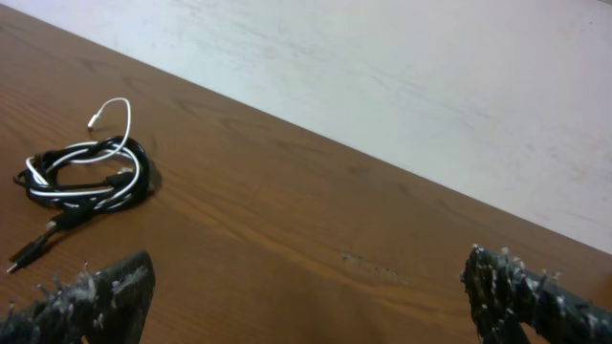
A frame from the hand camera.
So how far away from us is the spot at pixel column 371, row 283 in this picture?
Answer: 33.1 centimetres
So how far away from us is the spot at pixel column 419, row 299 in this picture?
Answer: 33.3 centimetres
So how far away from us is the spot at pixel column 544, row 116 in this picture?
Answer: 50.8 centimetres
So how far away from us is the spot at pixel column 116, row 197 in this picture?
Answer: 29.5 centimetres
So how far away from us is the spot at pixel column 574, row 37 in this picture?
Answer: 45.7 centimetres
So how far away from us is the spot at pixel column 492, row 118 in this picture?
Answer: 52.7 centimetres
